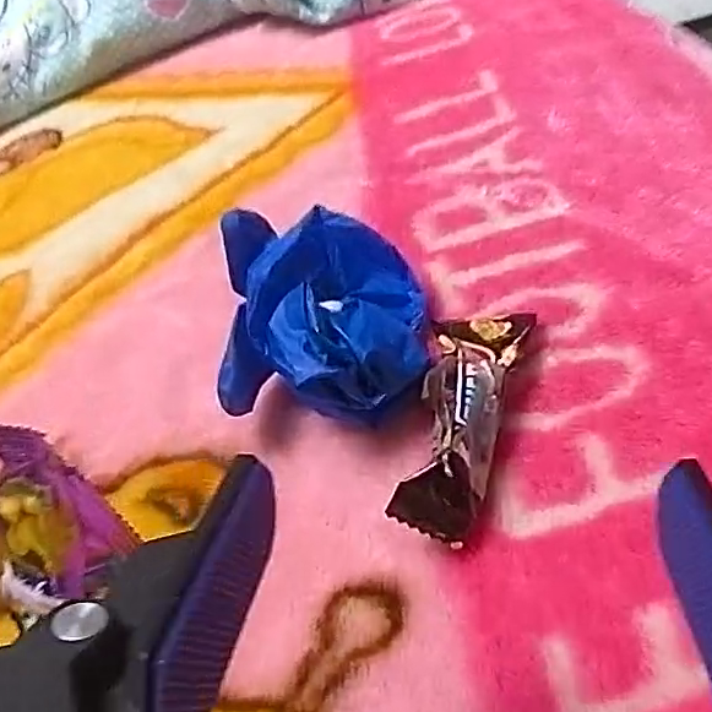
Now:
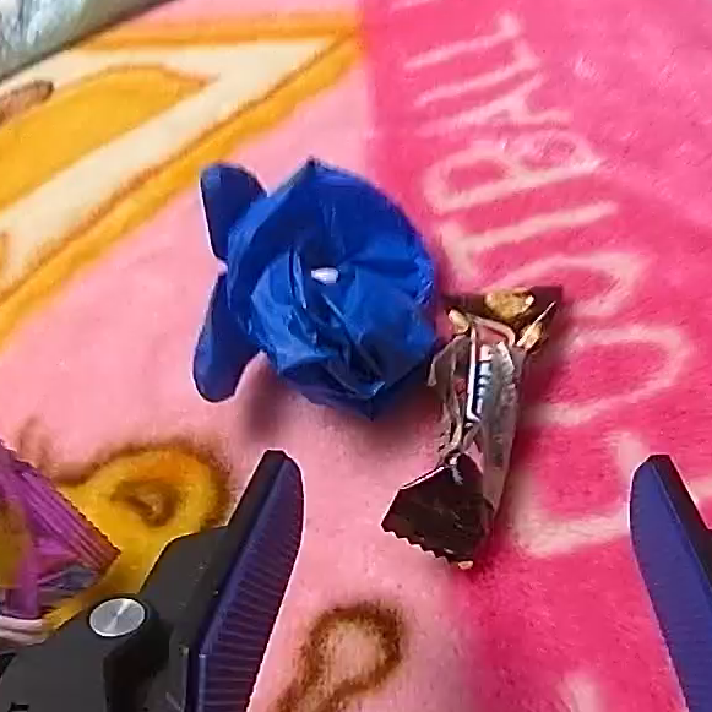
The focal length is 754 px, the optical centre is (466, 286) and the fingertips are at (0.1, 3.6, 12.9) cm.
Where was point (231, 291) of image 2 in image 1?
[249, 319]
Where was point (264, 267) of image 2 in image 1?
[279, 298]
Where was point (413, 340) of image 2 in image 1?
[409, 359]
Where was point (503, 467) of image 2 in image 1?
[488, 464]
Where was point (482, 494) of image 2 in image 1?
[470, 486]
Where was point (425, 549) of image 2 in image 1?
[423, 533]
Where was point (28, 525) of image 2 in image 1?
[77, 519]
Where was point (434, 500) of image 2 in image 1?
[429, 491]
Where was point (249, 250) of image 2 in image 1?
[266, 284]
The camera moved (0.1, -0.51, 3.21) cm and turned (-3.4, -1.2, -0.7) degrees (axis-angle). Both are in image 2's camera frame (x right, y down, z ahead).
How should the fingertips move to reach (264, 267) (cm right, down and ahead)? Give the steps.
Match in image 1: (279, 298)
Lens distortion: small
With the camera's turn undone = (279, 298) rotated by (3.4, 1.2, 0.7) degrees = (296, 251)
Parallax in x = 296 − 264 = 32 px
Pixels from centre = 296 − 466 = -170 px
Depth = (focal length × move right − pixels from centre × move ahead) / parallax = (754 × 0.1 − (-170) × 3.21) / 32 = (75.4 − (-545.7)) / 32 = 621.1 / 32 = 19.4 cm
Right of the camera ≈ -5.4 cm
Down from the camera ≈ -0.5 cm
Offset = (right, down, depth) − fingertips = (-5.4, -0.5, 19.4) − (0.1, 3.6, 12.9) = (-5.5, -4.1, 6.5) cm
Between the fingers? no
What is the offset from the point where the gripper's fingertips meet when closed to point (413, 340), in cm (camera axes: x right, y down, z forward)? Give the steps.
Match in image 1: (409, 359)
Lens distortion: small
With the camera's turn undone = (409, 359) rotated by (3.4, 1.2, 0.7) degrees = (424, 313)
Parallax in y = 313 − 340 = -27 px
Pixels from centre = 313 − 286 = 27 px
Depth = (focal length × move down − pixels from centre × move ahead) / parallax = (754 × (-0.51) − 27 × 3.21) / (-27) = (-384.54 − 86.67) / (-27) = -471.21 / (-27) = 17.5 cm
Right of the camera = (x − centre x) × depth / focal length = (413 − 466) × 17.5 / 754 = -1.2 cm
Down from the camera = (y − centre y) × depth / focal length = (340 − 286) × 17.5 / 754 = 1.3 cm
Offset = (right, down, depth) − fingertips = (-1.2, 1.3, 17.5) − (0.1, 3.6, 12.9) = (-1.3, -2.3, 4.6) cm
Between the fingers? no
